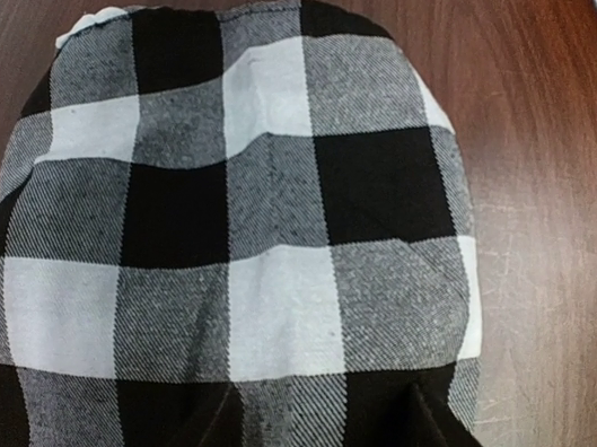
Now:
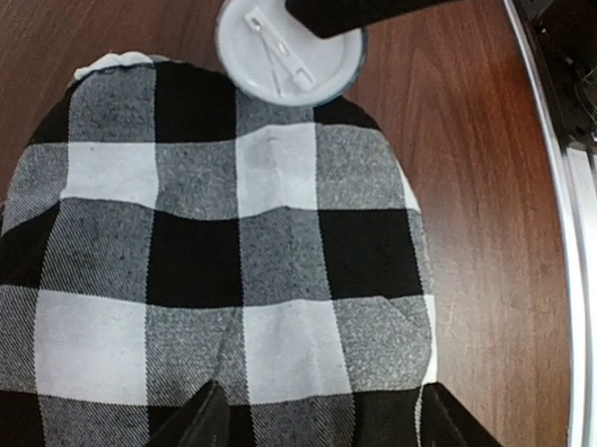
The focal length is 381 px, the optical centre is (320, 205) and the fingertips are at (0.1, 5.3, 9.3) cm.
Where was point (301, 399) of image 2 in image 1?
[279, 378]
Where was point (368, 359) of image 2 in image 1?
[374, 325]
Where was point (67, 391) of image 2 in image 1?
[38, 362]
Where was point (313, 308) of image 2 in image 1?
[300, 257]
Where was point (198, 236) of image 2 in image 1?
[184, 187]
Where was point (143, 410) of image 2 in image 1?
[112, 384]
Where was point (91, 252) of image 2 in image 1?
[57, 213]
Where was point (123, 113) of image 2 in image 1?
[101, 70]
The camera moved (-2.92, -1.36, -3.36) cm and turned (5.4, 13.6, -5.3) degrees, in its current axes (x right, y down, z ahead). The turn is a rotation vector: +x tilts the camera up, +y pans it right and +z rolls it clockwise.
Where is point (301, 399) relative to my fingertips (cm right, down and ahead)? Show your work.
Match in image 1: (279, 378)
Lens distortion: large, but it mostly cancels out here
With the camera's turn undone = (279, 378) rotated by (-5.4, -13.6, 5.3) degrees = (159, 427)
Parallax in x = 159 − 301 = -142 px
Pixels from centre = 159 − 320 = -161 px
Depth = (focal length × move right − pixels from centre × move ahead) ÷ parallax = (381 × (-2.92) − (-161) × (-3.36)) ÷ (-142) = (-1112.52 − 540.96) ÷ (-142) = -1653.48 ÷ (-142) = 11.6 cm
Right of the camera ≈ -0.6 cm
Down from the camera ≈ 6.5 cm
From the fingertips = (right, down, depth) − fingertips = (-0.6, 6.5, 11.6) − (0.1, 5.3, 9.3) = (-0.7, 1.2, 2.3) cm
Would closing now pinch that exact spot? no
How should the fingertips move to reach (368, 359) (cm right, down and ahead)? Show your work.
Match in image 1: (374, 325)
Lens distortion: small
With the camera's turn undone = (374, 325) rotated by (-5.4, -13.6, 5.3) degrees = (270, 366)
Parallax in x = 270 − 368 = -98 px
Pixels from centre = 270 − 320 = -50 px
Depth = (focal length × move right − pixels from centre × move ahead) ÷ parallax = (381 × (-2.92) − (-50) × (-3.36)) ÷ (-98) = (-1112.52 − 168) ÷ (-98) = -1280.52 ÷ (-98) = 13.1 cm
Right of the camera ≈ 1.8 cm
Down from the camera ≈ 5.6 cm
From the fingertips = (right, down, depth) − fingertips = (1.8, 5.6, 13.1) − (0.1, 5.3, 9.3) = (1.7, 0.3, 3.8) cm
Would closing now pinch that exact spot? no
